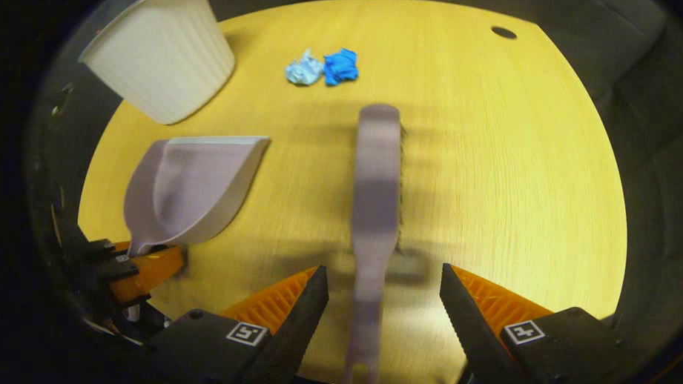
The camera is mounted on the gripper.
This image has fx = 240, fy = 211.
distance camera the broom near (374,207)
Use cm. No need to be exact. The distance between the lens and the broom near (374,207) is 17 cm.
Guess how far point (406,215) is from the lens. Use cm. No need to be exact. The z-distance from the camera to point (406,215) is 19 cm.
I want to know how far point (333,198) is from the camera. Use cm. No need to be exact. The distance between the lens and point (333,198) is 21 cm.
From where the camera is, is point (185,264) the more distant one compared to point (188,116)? No
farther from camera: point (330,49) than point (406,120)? Yes
